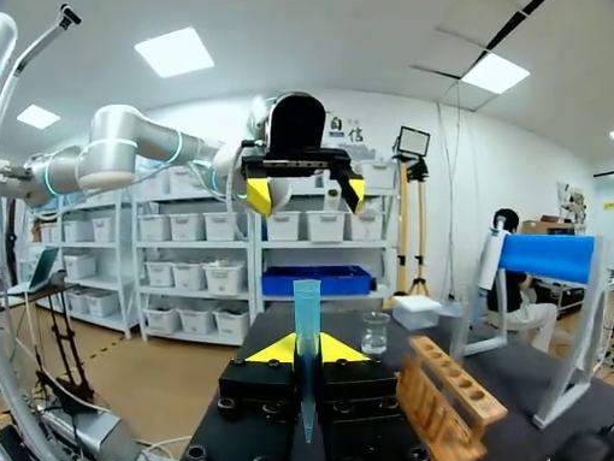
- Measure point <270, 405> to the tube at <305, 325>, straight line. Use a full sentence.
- The tube at <305, 325> lies at a distance from point <270, 405> of about 0.03 m.
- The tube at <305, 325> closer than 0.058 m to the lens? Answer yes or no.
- No
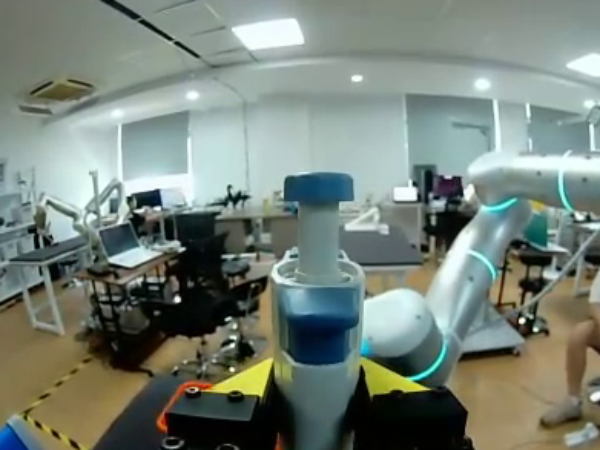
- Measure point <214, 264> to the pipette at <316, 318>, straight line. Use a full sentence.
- The pipette at <316, 318> lies at a distance from point <214, 264> of about 2.12 m.
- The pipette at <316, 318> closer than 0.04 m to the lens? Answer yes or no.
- No
